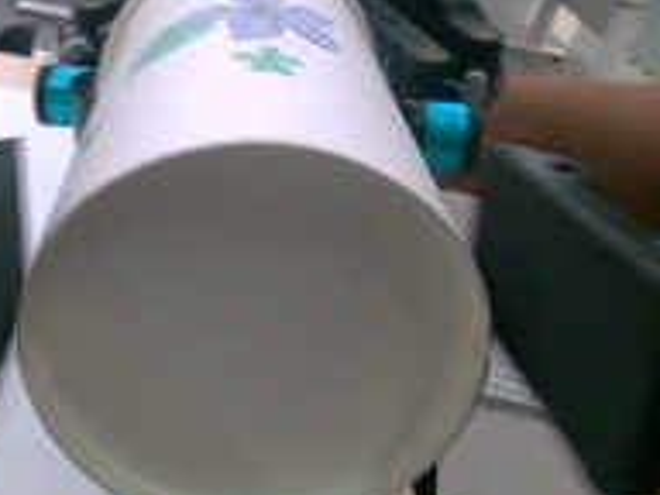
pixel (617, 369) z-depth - 3.4 in
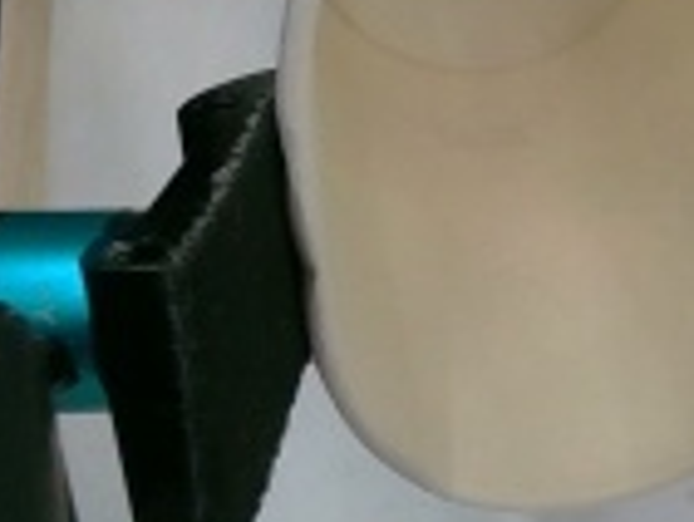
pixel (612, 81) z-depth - 5.2 in
